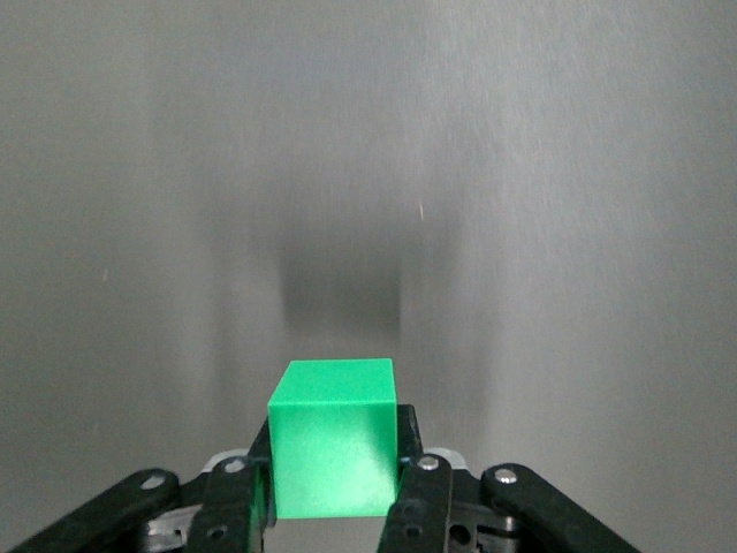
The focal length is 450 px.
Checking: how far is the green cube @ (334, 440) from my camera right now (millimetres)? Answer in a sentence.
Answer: The distance from the camera to the green cube @ (334, 440) is 126 mm.
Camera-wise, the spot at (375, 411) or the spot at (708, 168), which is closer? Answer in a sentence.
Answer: Between the spot at (708, 168) and the spot at (375, 411), the nearer to the camera turns out to be the spot at (375, 411).
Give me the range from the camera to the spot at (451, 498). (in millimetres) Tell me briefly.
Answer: The depth of the spot at (451, 498) is 109 mm.
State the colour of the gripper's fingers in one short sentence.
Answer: The gripper's fingers are black.
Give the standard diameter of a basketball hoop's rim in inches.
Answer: 18 inches
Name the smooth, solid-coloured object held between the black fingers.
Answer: A cube-shaped block
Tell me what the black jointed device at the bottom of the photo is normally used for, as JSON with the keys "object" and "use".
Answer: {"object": "gripper", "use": "grasping and holding objects"}
